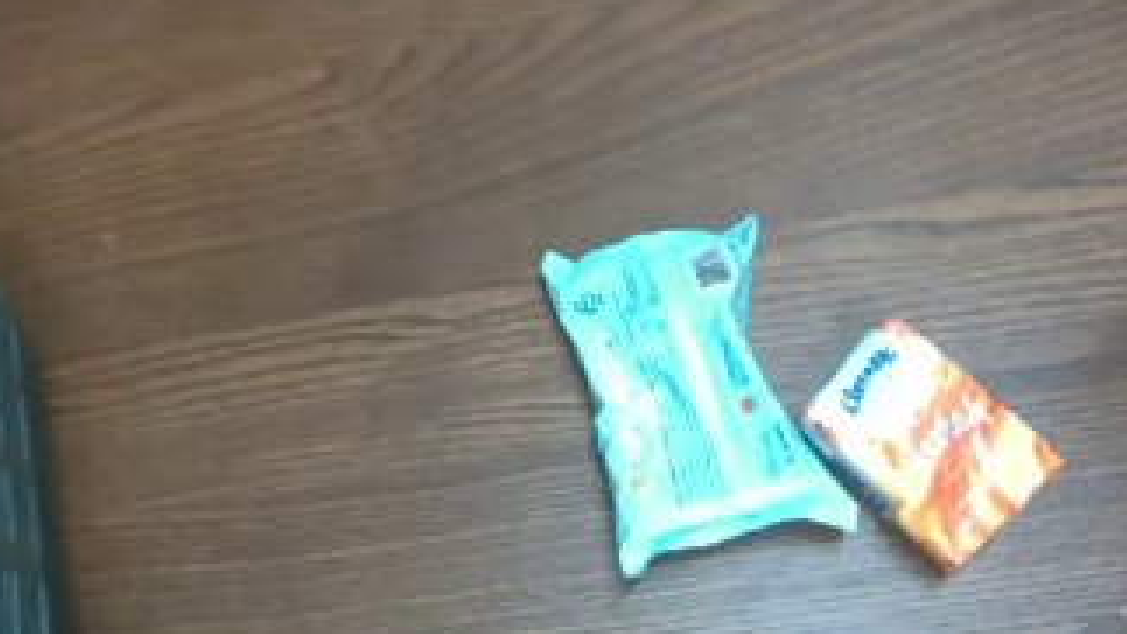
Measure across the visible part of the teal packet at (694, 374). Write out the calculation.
Real span ≈ 11.8 cm
Edge pixels: (657, 232), (737, 534)
Apparent span = √((737 - 657)² + (534 - 232)²) = 312 px
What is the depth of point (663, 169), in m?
0.468
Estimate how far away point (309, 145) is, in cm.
49.9
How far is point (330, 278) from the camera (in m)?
0.474
